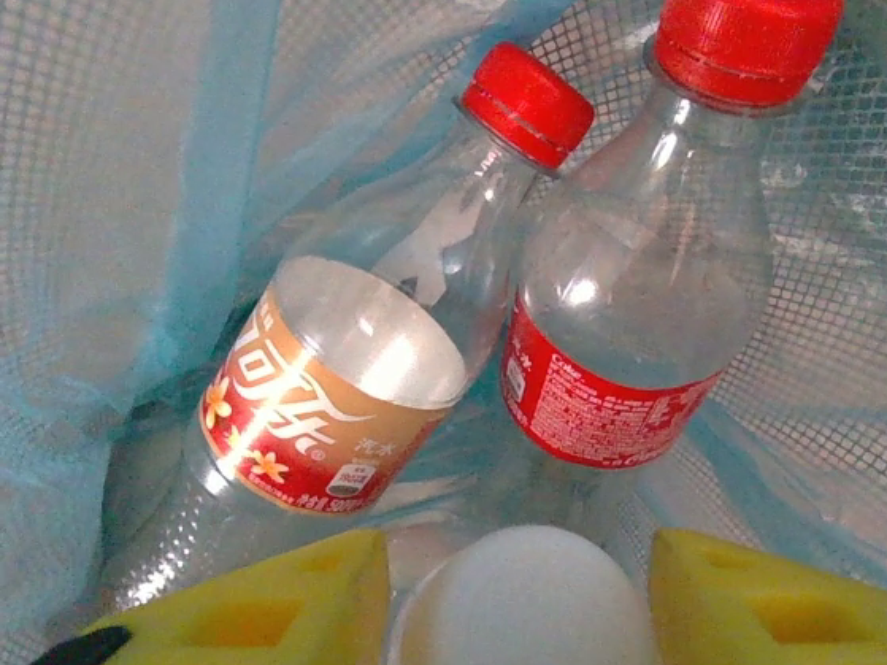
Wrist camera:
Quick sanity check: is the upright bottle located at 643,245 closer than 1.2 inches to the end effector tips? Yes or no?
No.
